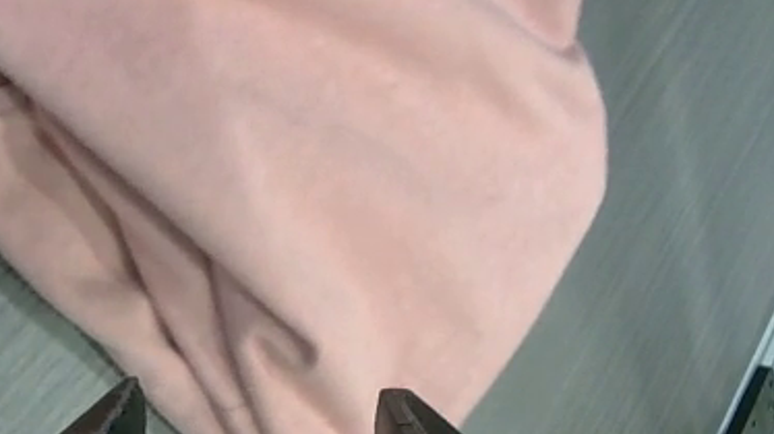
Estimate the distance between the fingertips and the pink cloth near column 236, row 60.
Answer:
71 millimetres
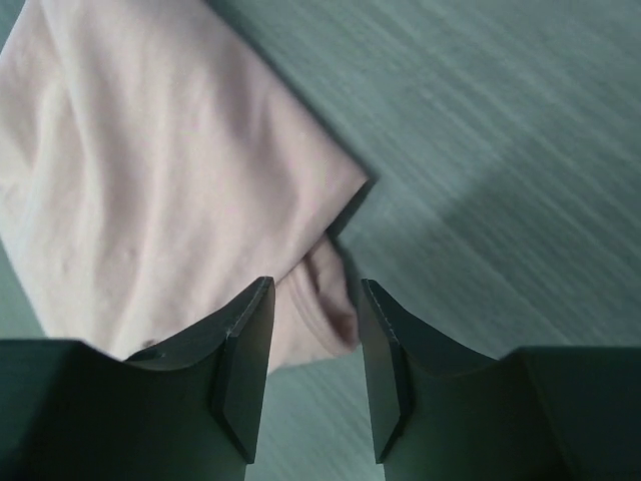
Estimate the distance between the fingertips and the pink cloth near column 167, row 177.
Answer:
87 millimetres
